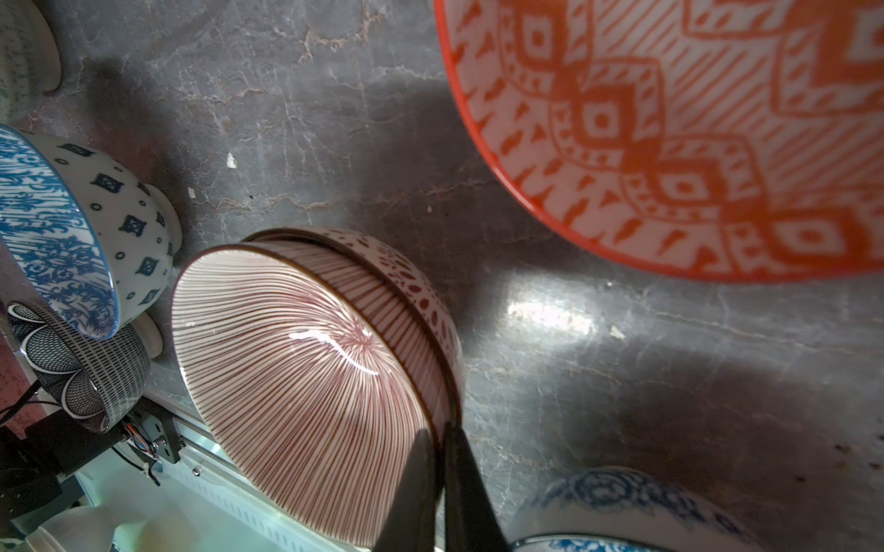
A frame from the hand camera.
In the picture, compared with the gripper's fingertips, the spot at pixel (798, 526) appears lower.
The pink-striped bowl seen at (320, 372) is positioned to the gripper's left.
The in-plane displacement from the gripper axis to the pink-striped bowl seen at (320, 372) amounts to 5.8 cm left and 2.3 cm down.
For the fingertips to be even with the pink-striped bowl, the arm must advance 5.3 cm.
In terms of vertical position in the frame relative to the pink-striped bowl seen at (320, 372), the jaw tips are further down.
